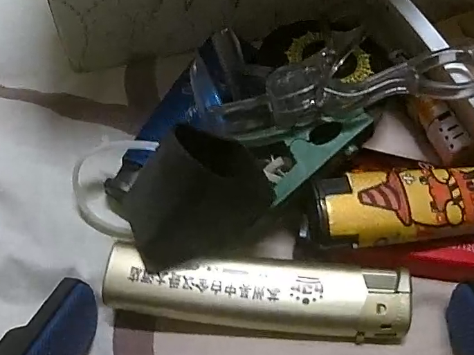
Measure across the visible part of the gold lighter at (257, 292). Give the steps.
Real size ≈ 1.8 cm
Edge pixels: (254, 329), (261, 260)
Size in the image = √((261 - 254)² + (329 - 260)²) = 69 px
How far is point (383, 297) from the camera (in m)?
0.103
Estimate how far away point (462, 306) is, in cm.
10.0
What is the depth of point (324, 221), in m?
0.107
